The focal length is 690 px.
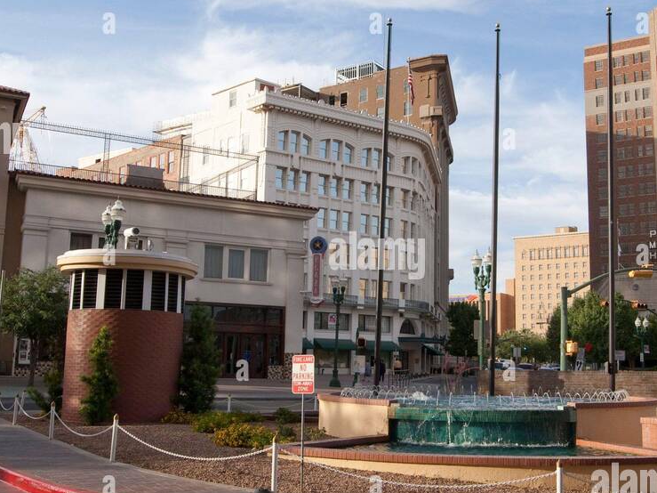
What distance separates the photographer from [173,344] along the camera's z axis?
64.1 ft

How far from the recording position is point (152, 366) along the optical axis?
62.0 ft

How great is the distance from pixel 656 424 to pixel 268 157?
5529cm

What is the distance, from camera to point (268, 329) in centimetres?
4764

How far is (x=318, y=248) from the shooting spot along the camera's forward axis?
57.0 meters

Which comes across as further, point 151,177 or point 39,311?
point 151,177

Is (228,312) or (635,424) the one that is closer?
(635,424)

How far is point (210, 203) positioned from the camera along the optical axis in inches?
1853

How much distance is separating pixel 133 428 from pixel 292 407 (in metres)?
9.53

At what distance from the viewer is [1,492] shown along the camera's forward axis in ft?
34.2

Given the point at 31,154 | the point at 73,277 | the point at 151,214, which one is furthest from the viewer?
the point at 31,154

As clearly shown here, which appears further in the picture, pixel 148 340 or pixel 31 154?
pixel 31 154

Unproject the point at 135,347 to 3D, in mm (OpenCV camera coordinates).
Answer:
(-5118, 2708, 18698)

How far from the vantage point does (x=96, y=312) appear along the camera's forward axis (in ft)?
61.7

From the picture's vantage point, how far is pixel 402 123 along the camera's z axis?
7404 centimetres

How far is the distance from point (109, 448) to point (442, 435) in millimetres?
6938

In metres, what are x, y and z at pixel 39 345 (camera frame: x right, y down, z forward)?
(-15.72, 5.47, 38.69)

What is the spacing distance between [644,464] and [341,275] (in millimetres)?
57159

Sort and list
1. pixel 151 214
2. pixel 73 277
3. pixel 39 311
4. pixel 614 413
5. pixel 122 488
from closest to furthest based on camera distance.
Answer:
1. pixel 122 488
2. pixel 614 413
3. pixel 73 277
4. pixel 39 311
5. pixel 151 214

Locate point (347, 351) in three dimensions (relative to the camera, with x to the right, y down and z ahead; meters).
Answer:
(1.78, 9.80, 63.80)

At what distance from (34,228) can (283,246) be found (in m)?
15.5

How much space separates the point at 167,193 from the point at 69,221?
619 centimetres

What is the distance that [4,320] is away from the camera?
32.5 meters
